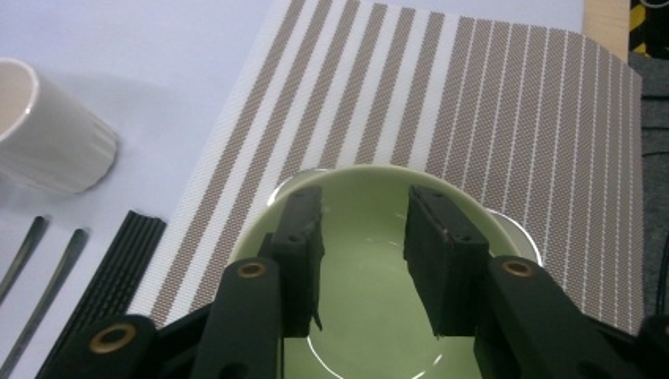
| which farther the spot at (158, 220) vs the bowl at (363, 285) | spot at (158, 220) |
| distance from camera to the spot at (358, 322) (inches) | 7.2 |
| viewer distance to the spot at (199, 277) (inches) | 8.2 |
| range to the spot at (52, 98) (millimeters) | 193 |
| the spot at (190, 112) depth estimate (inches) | 10.0 |
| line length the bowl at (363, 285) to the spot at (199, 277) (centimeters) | 10.1 |
